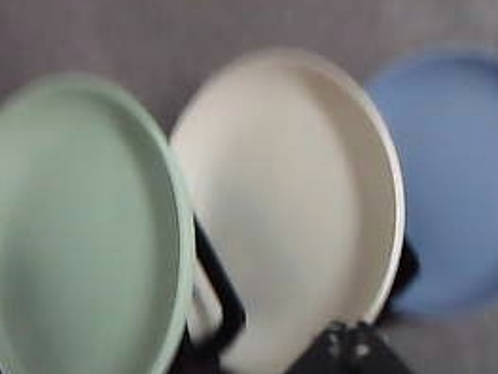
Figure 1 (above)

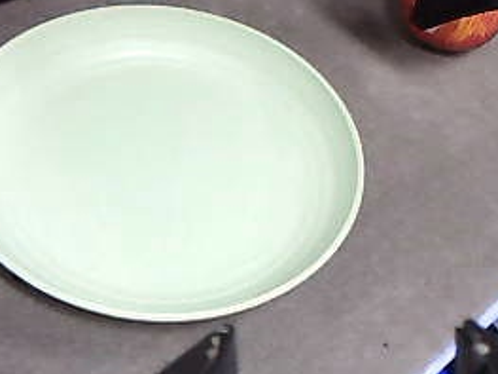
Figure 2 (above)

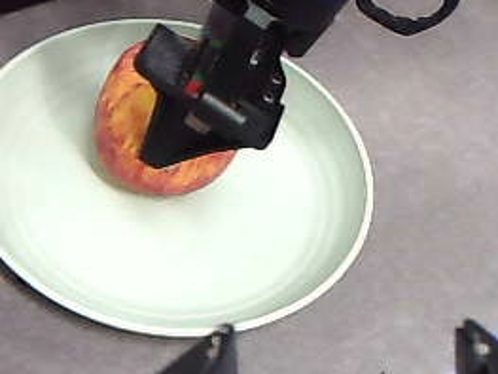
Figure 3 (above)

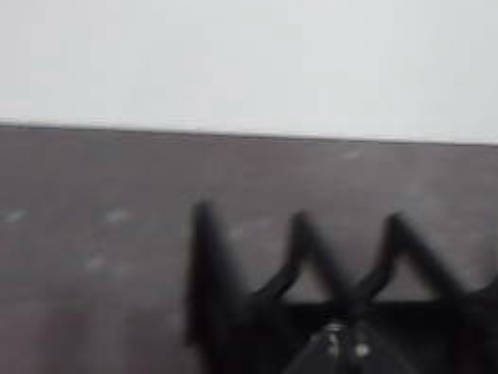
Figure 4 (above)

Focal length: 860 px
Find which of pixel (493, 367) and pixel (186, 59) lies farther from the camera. pixel (186, 59)
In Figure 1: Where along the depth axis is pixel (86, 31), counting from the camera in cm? 73.5cm
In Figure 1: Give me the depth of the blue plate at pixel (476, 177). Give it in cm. 60.3cm
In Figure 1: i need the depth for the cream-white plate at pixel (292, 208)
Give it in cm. 53.9cm
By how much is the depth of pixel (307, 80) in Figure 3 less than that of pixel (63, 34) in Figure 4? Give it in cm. 24.9cm
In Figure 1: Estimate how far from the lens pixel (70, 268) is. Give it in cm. 47.9cm
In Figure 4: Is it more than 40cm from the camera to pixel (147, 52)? yes
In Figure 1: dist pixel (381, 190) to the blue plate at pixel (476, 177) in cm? 15.8cm
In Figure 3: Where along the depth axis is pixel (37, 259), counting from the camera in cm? 40.4cm
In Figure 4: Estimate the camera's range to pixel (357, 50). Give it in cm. 78.6cm
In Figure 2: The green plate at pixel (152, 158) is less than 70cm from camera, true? yes
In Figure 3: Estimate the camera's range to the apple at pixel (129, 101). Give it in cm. 39.7cm
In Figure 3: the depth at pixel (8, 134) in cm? 43.8cm
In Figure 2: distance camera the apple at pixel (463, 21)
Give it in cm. 51.1cm
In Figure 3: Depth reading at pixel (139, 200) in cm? 43.8cm
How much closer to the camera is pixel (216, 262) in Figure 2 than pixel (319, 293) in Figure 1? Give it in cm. 9.3cm
